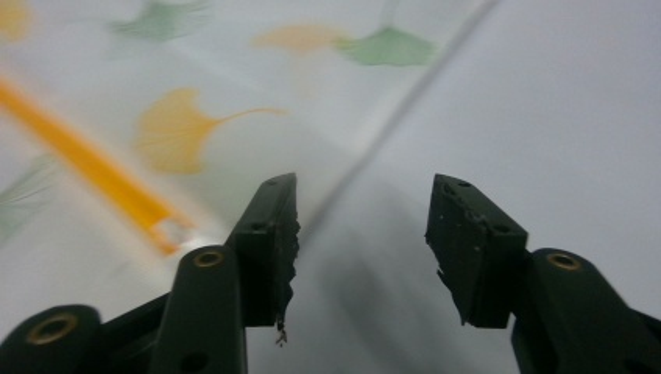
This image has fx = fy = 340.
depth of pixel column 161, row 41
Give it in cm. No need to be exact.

19 cm

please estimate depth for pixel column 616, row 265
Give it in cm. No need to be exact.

13 cm

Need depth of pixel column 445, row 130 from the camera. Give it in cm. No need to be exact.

17 cm

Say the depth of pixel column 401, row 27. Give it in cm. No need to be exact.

20 cm

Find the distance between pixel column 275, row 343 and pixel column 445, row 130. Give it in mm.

122 mm

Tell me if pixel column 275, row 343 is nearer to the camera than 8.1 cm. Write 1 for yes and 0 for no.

0

